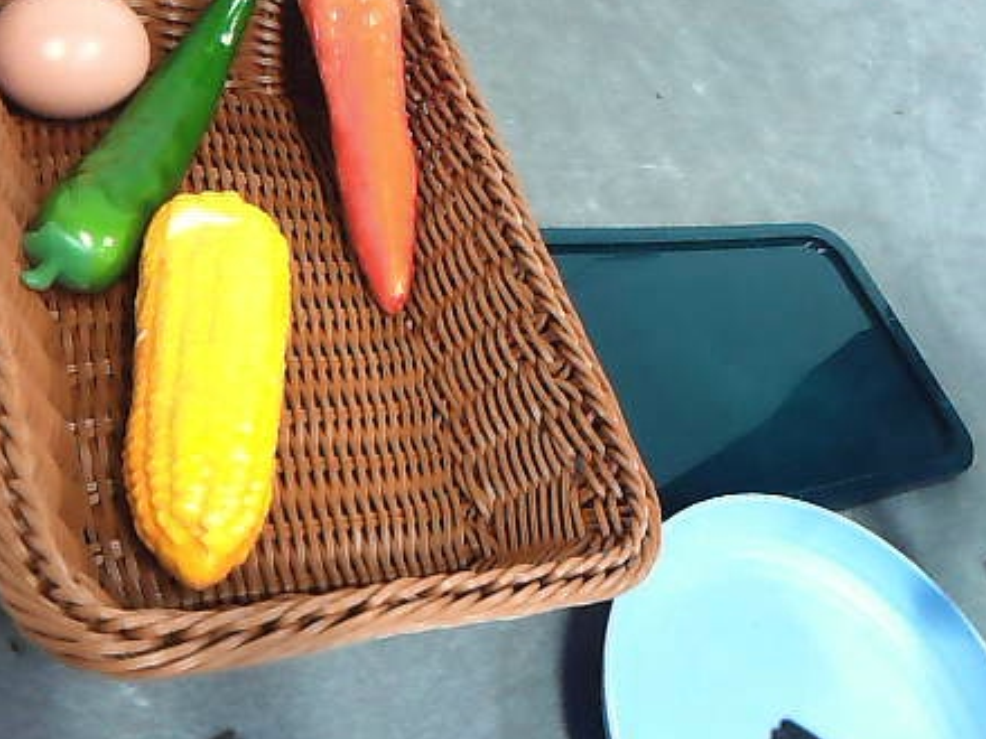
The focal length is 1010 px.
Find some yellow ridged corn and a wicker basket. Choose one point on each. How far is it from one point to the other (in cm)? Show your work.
Yellow ridged corn: pixel (214, 294), depth ≈ 31.1 cm
Wicker basket: pixel (462, 480), depth ≈ 37.4 cm
Offset across the image ≈ 9.1 cm
Depth offset = 37.4 - 31.1 = 6.3 cm
Straight-line distance = sqrt(offset across the image^2 + depth offset^2) = sqrt(9.1^2 + 6.3^2) = 11.1 cm
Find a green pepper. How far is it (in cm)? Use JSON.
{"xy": [84, 240], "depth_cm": 31.8}
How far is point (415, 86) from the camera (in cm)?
42.5
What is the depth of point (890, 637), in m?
0.444
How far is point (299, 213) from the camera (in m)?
0.410
